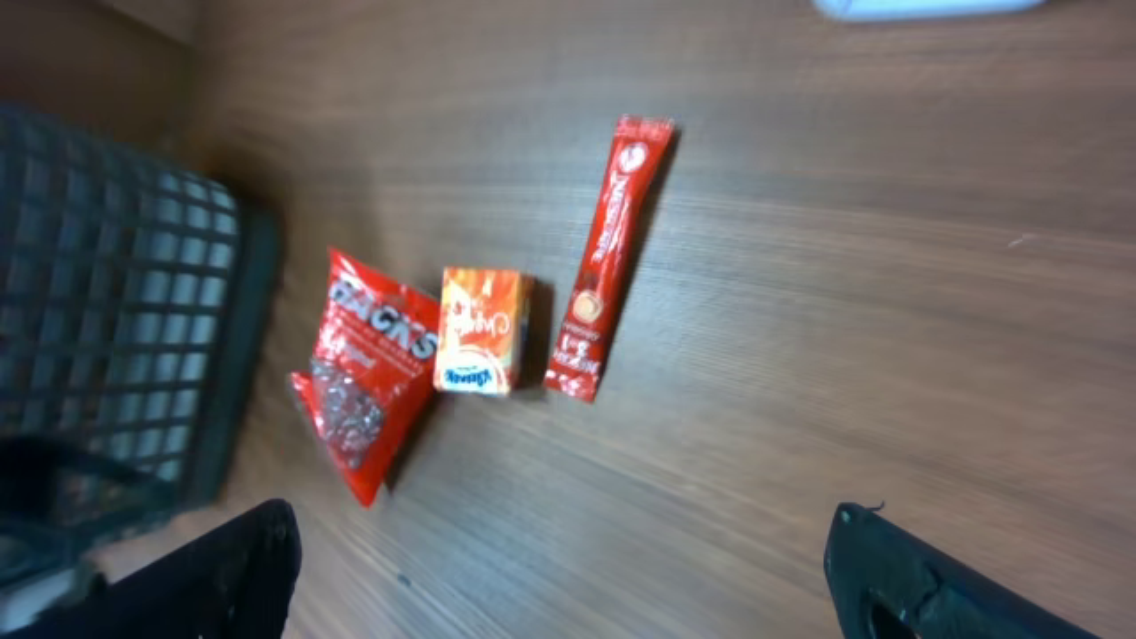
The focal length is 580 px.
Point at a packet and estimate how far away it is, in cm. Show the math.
Position in the image: (364, 391)
Edge pixels: (335, 464), (394, 282)
Size in pixels = sqrt((394 - 335)^2 + (464 - 282)^2) = 191 px
True size: about 13.4 cm
Distance = focal length * true size / size in pixels = 580 * 13.4 / 191 = 40.7 cm
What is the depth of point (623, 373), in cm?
31.4
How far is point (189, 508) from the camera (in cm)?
56.4
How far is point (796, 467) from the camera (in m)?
0.259
